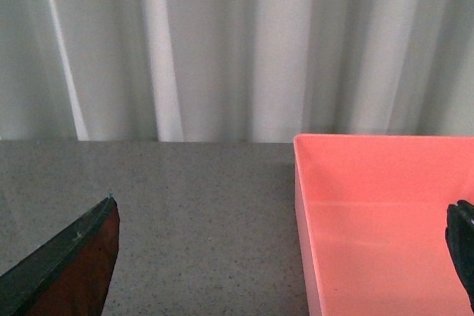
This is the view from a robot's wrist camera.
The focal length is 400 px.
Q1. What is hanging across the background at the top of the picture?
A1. A pale grey curtain

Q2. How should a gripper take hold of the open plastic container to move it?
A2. Grip it firmly by the rim of one of its walls and keep it level so nothing inside spills.

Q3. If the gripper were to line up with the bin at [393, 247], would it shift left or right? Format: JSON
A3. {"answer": "right"}

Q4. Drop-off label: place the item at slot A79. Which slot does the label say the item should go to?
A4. The label says the item should go to slot A79.

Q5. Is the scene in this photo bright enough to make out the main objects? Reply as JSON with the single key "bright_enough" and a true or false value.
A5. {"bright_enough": true}

